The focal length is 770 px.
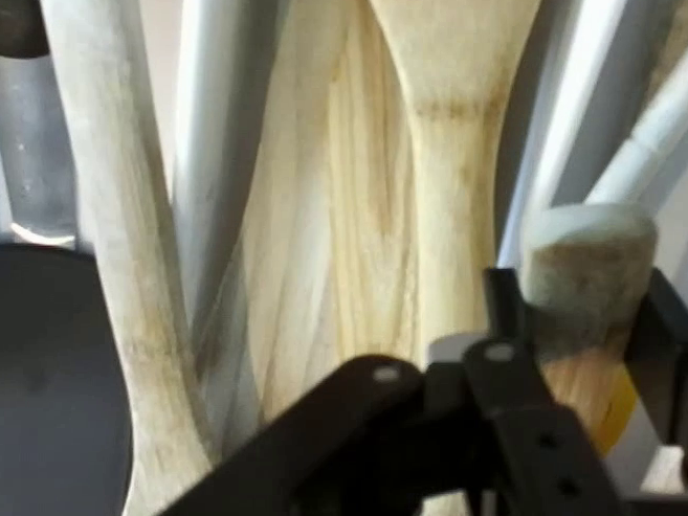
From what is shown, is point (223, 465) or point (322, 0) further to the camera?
point (322, 0)

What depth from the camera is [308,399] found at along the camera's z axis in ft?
0.381

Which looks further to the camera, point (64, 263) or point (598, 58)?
point (64, 263)

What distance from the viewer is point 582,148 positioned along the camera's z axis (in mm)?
193

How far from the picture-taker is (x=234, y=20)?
19.4 cm

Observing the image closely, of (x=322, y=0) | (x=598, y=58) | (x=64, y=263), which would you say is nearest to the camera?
(x=598, y=58)

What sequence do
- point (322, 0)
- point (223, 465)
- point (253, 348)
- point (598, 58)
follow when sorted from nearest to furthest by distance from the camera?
1. point (223, 465)
2. point (598, 58)
3. point (322, 0)
4. point (253, 348)

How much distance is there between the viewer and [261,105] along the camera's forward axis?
21.1 centimetres

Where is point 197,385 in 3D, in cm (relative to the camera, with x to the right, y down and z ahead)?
(-4.2, 3.7, 23.0)

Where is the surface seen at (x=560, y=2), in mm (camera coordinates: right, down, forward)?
(54, -63, 184)

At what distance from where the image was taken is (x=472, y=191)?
0.641 feet

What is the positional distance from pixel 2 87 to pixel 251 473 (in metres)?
0.177

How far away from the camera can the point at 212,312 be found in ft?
0.767

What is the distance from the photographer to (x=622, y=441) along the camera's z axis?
272 mm

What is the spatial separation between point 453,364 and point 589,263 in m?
0.036

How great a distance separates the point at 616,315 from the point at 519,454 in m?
0.068

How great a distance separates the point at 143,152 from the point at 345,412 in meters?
0.111

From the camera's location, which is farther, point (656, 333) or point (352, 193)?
point (352, 193)

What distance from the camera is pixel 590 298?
0.486 ft

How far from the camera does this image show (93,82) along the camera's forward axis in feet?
0.625

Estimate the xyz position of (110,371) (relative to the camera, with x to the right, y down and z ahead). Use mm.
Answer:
(-77, 37, 267)

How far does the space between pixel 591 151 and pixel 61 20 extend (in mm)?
133

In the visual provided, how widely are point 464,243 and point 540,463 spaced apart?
112 millimetres
